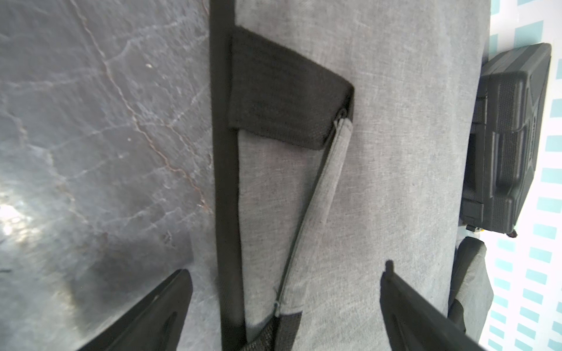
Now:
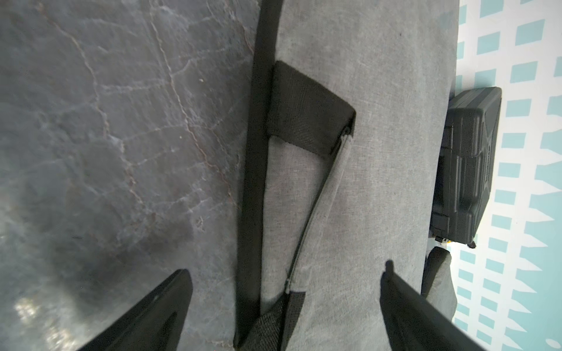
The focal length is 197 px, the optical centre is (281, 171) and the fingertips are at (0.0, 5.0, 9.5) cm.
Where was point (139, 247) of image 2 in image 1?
[91, 273]
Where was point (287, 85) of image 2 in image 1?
[253, 60]
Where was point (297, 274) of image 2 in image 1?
[288, 293]
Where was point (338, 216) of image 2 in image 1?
[340, 218]
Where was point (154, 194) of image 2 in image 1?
[103, 211]
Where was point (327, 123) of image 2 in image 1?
[315, 106]
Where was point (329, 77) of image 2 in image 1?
[313, 44]
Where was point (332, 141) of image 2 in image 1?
[323, 128]
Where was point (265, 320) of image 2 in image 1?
[250, 349]
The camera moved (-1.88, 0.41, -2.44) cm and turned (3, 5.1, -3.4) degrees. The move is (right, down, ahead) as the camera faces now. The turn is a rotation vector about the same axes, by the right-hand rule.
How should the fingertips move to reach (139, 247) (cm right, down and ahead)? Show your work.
Match in image 1: (91, 273)
Lens distortion: small
With the camera's turn undone = (91, 273) rotated by (-3, -5.1, 3.4) degrees = (40, 284)
Disparity in x = 40 - 139 = -99 px
Pixels from centre = 40 - 281 = -241 px
Depth = (focal length * move right - pixels from centre * move ahead) / disparity = (197 * (-1.88) - (-241) * (-2.44)) / (-99) = (-370.36 - 588.04) / (-99) = -958.4 / (-99) = 9.7 cm
Right of the camera ≈ -7.0 cm
Down from the camera ≈ 3.5 cm
Offset = (right, down, depth) - fingertips = (-7.0, 3.5, 9.7) - (0.0, 5.0, 9.5) = (-7.0, -1.5, 0.2) cm
Between the fingers? no
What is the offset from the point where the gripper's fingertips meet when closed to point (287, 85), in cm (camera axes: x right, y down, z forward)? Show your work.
Match in image 1: (253, 60)
Lens distortion: small
With the camera's turn undone = (253, 60) rotated by (-3, -5.1, 3.4) degrees = (242, 70)
Disparity in x = 242 - 287 = -45 px
Pixels from centre = 242 - 281 = -39 px
Depth = (focal length * move right - pixels from centre * move ahead) / disparity = (197 * (-1.88) - (-39) * (-2.44)) / (-45) = (-370.36 - 95.16) / (-45) = -465.52 / (-45) = 10.3 cm
Right of the camera ≈ 0.3 cm
Down from the camera ≈ -4.2 cm
Offset = (right, down, depth) - fingertips = (0.3, -4.2, 10.3) - (0.0, 5.0, 9.5) = (0.3, -9.2, 0.8) cm
Between the fingers? no
